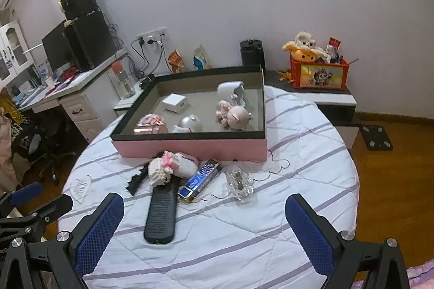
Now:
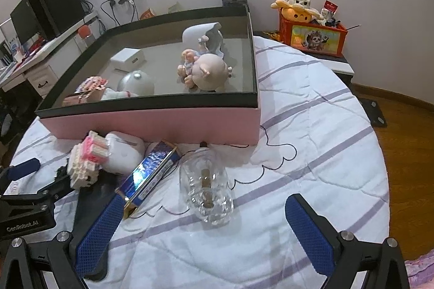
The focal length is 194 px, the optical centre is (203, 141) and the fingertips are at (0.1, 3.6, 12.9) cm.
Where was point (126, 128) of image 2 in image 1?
[185, 150]
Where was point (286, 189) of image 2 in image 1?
[282, 183]
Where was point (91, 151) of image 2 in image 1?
[171, 161]
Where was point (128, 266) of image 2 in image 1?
[189, 230]
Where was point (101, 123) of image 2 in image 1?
[168, 147]
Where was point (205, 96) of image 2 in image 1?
[235, 133]
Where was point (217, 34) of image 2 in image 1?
[241, 89]
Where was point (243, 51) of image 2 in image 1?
[258, 99]
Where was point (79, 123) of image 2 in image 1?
[150, 146]
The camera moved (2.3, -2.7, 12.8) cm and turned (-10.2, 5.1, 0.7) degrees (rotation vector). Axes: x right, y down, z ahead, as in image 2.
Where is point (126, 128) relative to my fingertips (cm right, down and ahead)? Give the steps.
Same point in image 1: (185, 150)
Lens distortion: too large to triangulate
Estimated depth ≈ 18.1 cm
Right of the camera ≈ -7.6 cm
Down from the camera ≈ -1.2 cm
Offset = (right, down, depth) − fingertips = (-7.6, -1.2, 18.1) − (0.1, 3.6, 12.9) = (-7.7, -4.8, 5.2) cm
Between the fingers? no
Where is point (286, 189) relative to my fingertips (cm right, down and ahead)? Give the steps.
Same point in image 1: (282, 183)
Lens distortion: small
With the camera's turn undone = (282, 183) rotated by (10.2, -5.1, -0.7) degrees = (261, 146)
Disparity in y = 146 − 189 = -43 px
Pixels from centre = 146 − 141 = 5 px
Depth = (focal length × move down − pixels from centre × move ahead) / disparity = (194 × (-2.7) − 5 × 12.8) / (-43) = (-523.8 − 64) / (-43) = -587.8 / (-43) = 13.7 cm
Right of the camera ≈ 6.5 cm
Down from the camera ≈ 3.8 cm
Offset = (right, down, depth) − fingertips = (6.5, 3.8, 13.7) − (0.1, 3.6, 12.9) = (6.4, 0.2, 0.8) cm
Between the fingers? no
